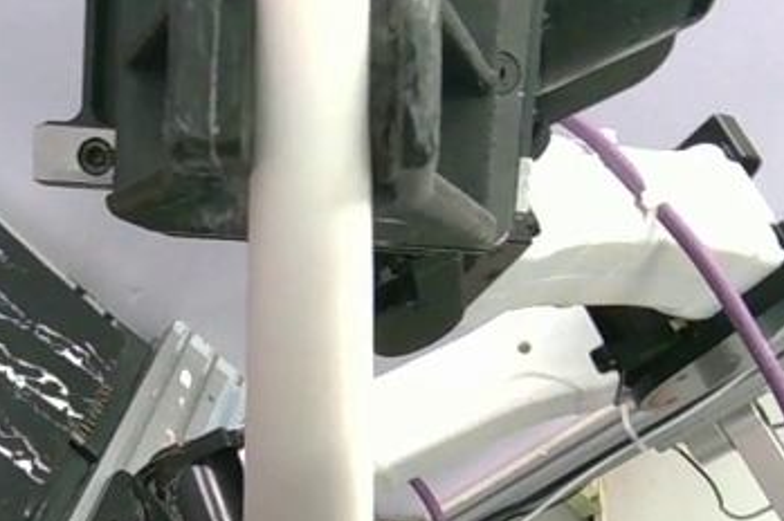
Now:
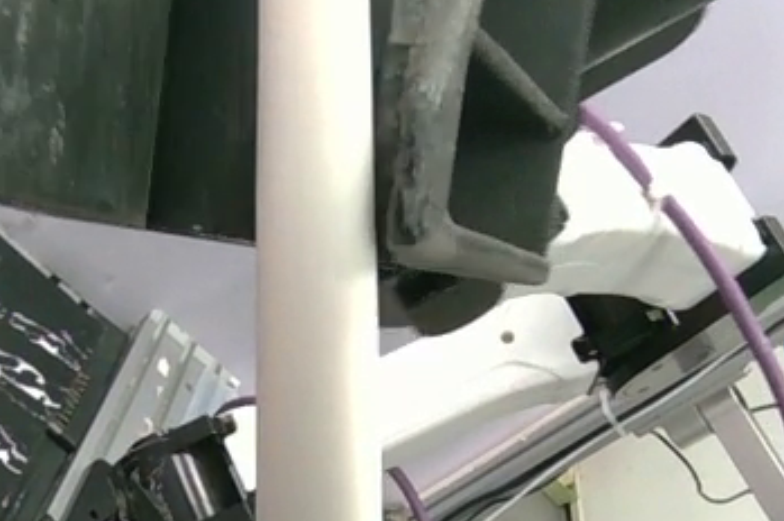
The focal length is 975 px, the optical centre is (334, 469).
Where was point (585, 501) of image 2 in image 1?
[609, 515]
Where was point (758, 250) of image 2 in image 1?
[777, 257]
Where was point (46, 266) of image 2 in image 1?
[71, 278]
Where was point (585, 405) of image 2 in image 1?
[606, 419]
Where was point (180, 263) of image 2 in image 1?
[200, 269]
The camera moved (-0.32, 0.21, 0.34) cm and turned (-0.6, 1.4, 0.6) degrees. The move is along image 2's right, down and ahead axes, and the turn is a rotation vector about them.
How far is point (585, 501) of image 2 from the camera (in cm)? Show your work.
Same point in image 1: (609, 515)
Lens distortion: small
Corrected for the turn = (609, 515) rotated by (0.6, -1.4, -0.6) degrees = (584, 502)
Disparity in x = 584 - 585 = -1 px, too small to triangulate
Depth ≈ 336.6 cm
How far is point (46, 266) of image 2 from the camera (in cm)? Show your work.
Same point in image 1: (71, 278)
Lens distortion: small
Corrected for the turn = (71, 278) rotated by (0.6, -1.4, -0.6) degrees = (43, 269)
Disparity in x = 43 - 46 = -3 px, too small to triangulate
Depth ≈ 76.5 cm
